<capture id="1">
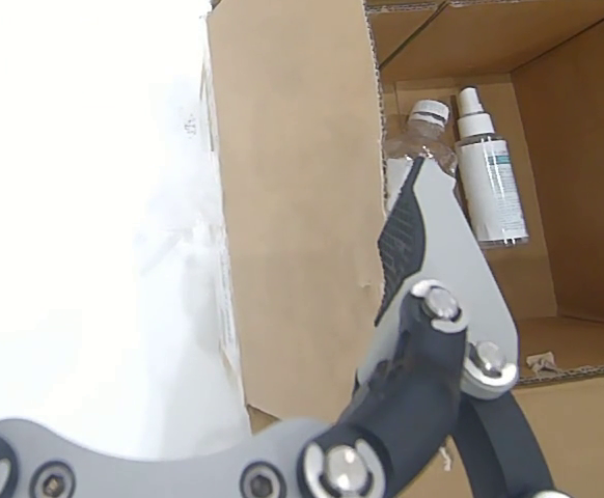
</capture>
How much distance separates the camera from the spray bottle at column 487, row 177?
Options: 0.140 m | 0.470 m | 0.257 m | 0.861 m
0.470 m
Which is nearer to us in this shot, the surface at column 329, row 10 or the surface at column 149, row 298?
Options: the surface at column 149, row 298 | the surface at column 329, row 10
the surface at column 329, row 10
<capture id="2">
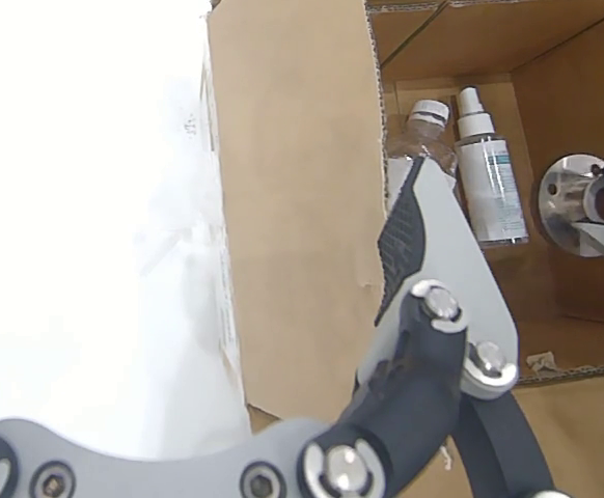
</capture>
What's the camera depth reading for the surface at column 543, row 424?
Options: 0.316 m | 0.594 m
0.316 m
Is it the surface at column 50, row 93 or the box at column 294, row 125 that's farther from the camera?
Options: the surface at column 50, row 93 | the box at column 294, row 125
the surface at column 50, row 93
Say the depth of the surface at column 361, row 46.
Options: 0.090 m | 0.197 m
0.197 m
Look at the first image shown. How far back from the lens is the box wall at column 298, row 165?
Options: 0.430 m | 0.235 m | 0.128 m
0.235 m
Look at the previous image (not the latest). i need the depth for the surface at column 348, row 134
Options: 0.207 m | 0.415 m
0.207 m
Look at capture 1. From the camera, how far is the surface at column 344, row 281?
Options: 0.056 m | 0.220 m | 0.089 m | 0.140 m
0.220 m
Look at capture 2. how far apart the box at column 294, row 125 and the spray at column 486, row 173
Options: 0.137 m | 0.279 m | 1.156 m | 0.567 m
0.279 m
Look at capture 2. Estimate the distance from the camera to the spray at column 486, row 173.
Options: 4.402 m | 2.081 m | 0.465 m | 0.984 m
0.465 m
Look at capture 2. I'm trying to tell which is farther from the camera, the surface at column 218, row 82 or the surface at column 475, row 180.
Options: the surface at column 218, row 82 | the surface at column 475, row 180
the surface at column 475, row 180
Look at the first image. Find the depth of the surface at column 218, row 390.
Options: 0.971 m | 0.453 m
0.453 m
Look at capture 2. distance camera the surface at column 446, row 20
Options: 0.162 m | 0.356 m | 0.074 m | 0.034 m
0.356 m
